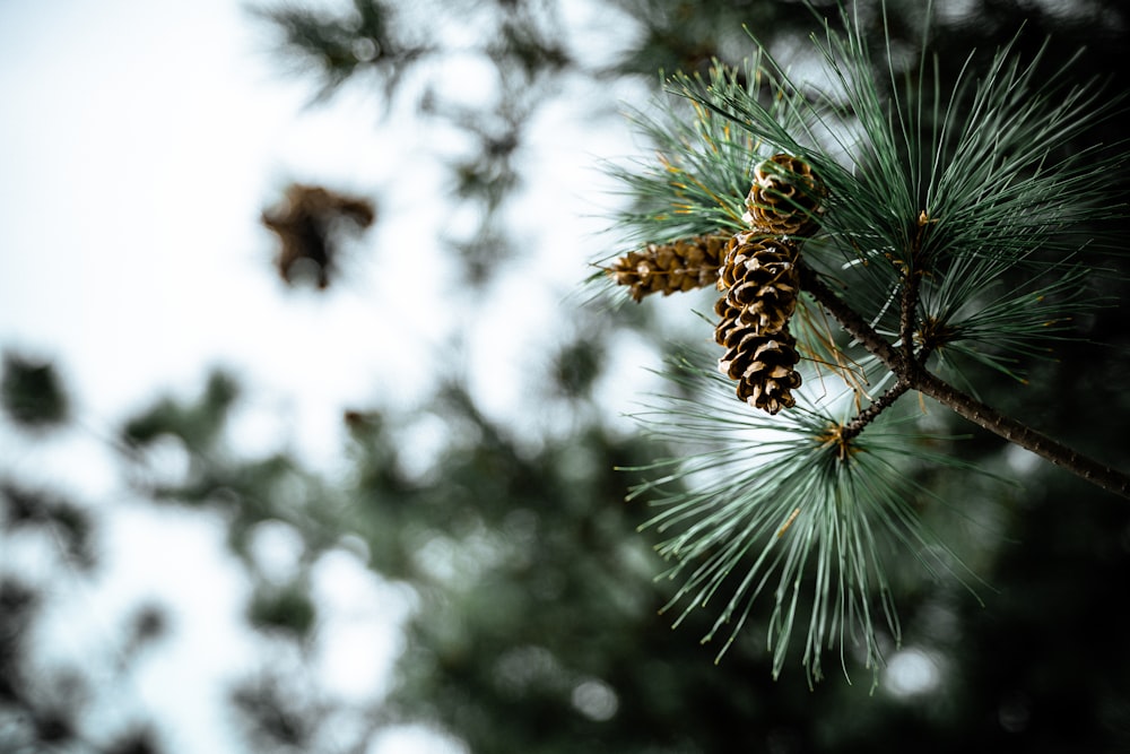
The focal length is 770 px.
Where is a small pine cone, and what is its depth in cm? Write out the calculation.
Location: (670, 266)
Edges: (615, 278), (724, 249)
Span in the image = √((724 - 615)² + (278 - 249)²) = 113 px
Real span ≈ 5.1 cm
Depth = focal length · real span / span in the image = 770 · 5.1 / 113 = 34.8 cm
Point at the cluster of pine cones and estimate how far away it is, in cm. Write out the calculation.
Location: (746, 278)
Edges: (739, 396), (764, 161)
Span in the image = √((764 - 739)² + (396 - 161)²) = 236 px
Real span ≈ 9.1 cm
Depth = focal length · real span / span in the image = 770 · 9.1 / 236 = 29.7 cm
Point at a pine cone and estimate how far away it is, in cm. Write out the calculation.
Location: (758, 362)
Edges: (718, 304), (791, 407)
Span in the image = √((791 - 718)² + (407 - 304)²) = 126 px
Real span ≈ 4.8 cm
Depth = focal length · real span / span in the image = 770 · 4.8 / 126 = 29.3 cm
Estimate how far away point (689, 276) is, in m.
0.346
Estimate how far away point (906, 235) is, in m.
0.294
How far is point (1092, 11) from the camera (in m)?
0.493
